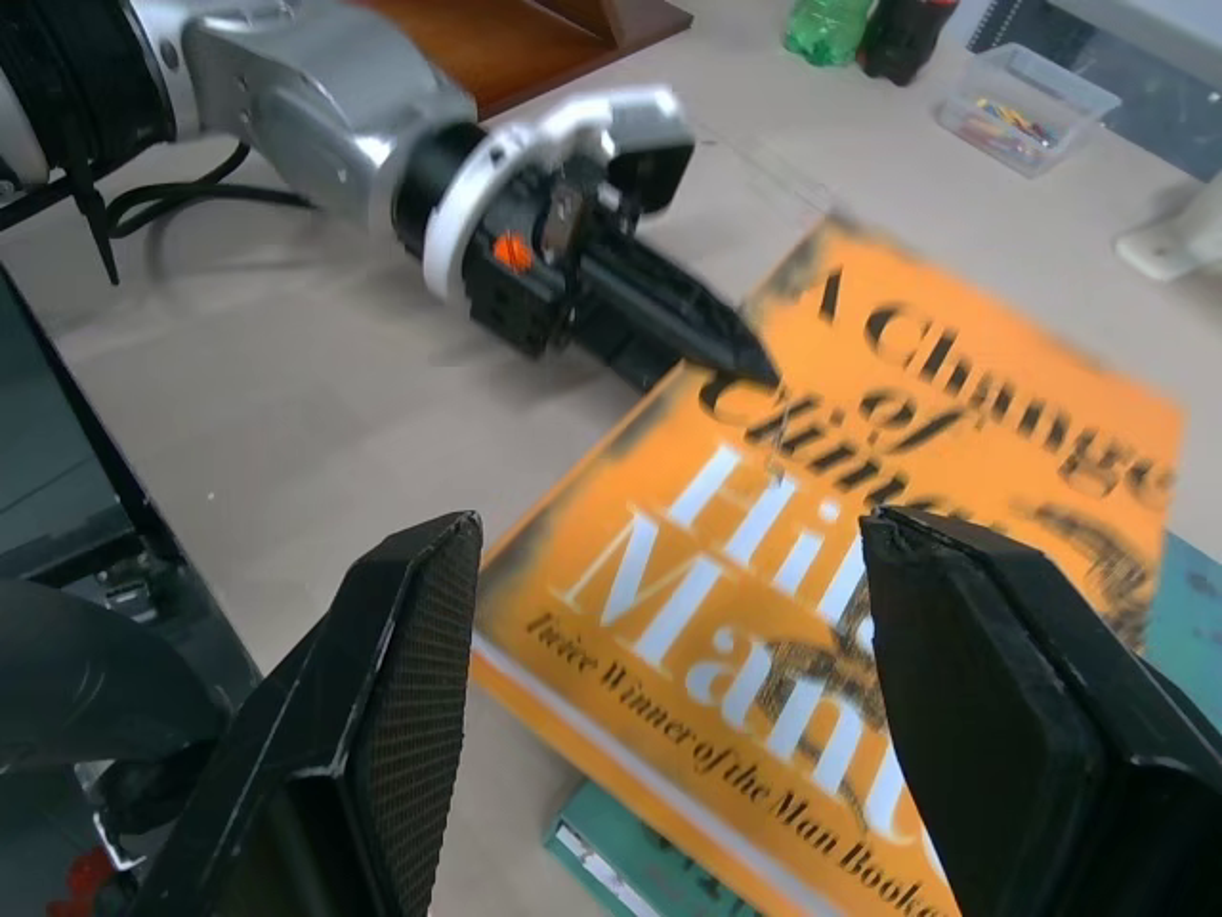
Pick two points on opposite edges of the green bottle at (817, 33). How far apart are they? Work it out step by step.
True span ≈ 5.6 cm
Edges: (787, 33), (862, 33)
Span in pixels = 862 − 787 = 75 px
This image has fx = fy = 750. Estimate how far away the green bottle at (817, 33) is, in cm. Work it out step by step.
Depth = focal length × true span ÷ span in pixels = 750 × 5.6 ÷ 75 = 56.0 cm
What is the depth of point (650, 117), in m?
0.28
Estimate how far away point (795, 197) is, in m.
0.45
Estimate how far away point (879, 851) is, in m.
0.17
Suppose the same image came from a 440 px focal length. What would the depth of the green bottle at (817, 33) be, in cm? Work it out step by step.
Depth = focal length × true span ÷ span in pixels = 440 × 5.6 ÷ 75 = 32.9 cm
